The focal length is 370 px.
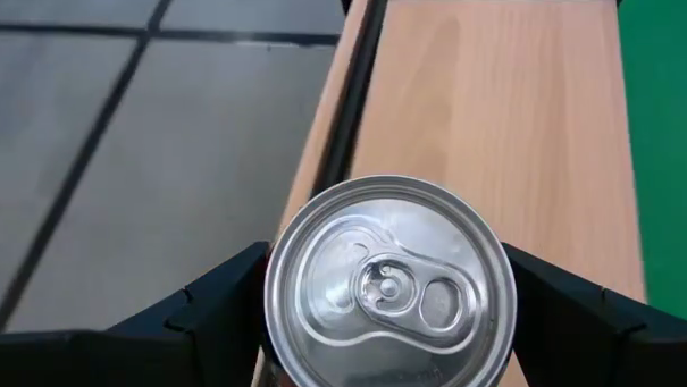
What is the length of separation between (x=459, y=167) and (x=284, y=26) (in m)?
1.525

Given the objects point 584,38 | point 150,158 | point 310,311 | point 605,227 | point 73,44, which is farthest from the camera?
point 73,44

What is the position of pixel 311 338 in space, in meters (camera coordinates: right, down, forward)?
(-0.007, 0.032, 0.082)

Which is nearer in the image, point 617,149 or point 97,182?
point 617,149

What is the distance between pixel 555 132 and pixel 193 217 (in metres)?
1.214

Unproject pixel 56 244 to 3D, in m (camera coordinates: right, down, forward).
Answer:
(-1.057, 0.188, 1.349)

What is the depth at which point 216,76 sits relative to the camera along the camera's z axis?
1.542 meters

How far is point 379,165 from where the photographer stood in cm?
28.1

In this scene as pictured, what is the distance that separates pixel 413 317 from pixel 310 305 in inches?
0.96

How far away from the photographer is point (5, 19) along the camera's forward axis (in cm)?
208.6

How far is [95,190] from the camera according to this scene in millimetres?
1420

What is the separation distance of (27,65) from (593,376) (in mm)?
2551

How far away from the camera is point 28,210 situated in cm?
145.4

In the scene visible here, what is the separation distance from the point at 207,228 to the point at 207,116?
484mm

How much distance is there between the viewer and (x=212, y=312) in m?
0.067

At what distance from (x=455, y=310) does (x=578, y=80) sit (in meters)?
0.270

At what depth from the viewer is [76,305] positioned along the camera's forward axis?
4.021ft

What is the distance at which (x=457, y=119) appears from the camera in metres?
0.284

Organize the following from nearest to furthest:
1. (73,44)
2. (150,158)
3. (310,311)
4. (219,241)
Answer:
(310,311), (219,241), (150,158), (73,44)

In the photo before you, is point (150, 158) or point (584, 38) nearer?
point (584, 38)

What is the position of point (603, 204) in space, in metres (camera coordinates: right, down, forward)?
(0.172, 0.007, 0.238)

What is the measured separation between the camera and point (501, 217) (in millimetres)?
247

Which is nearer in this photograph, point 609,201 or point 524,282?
point 524,282
